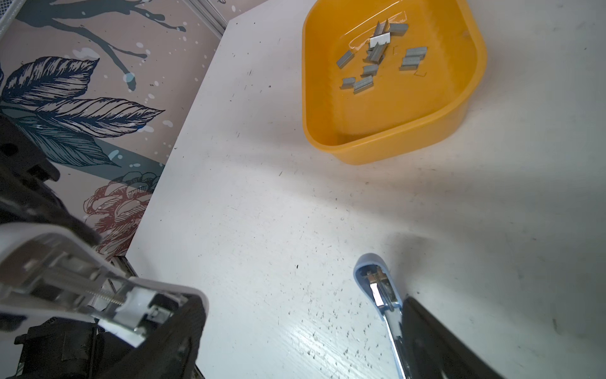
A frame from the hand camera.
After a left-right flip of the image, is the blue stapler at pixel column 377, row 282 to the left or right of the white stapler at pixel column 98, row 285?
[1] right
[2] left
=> 2
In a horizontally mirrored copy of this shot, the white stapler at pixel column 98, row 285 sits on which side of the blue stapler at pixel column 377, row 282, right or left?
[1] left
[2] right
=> 2
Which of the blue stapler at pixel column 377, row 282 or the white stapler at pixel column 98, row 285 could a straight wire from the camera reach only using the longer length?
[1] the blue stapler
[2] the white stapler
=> 1
